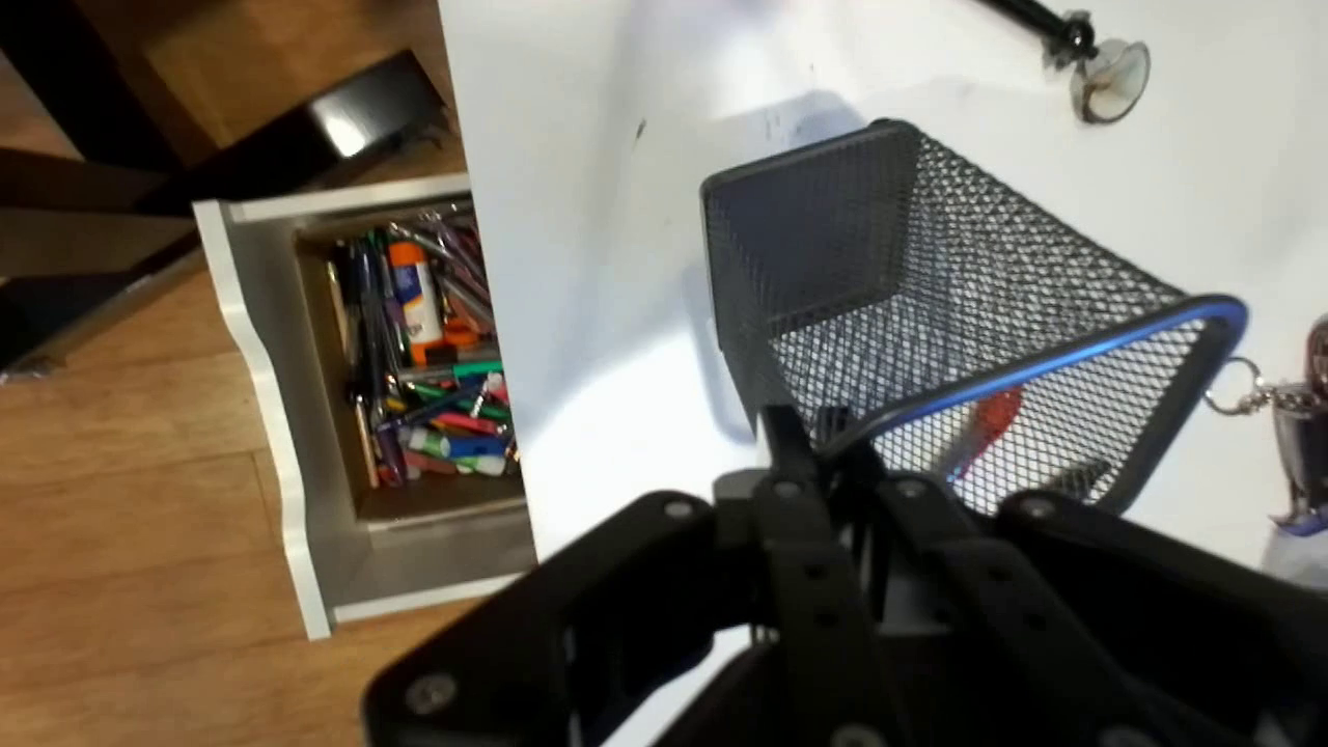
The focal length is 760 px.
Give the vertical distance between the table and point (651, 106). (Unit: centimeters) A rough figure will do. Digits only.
0
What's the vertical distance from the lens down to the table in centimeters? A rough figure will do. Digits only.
30
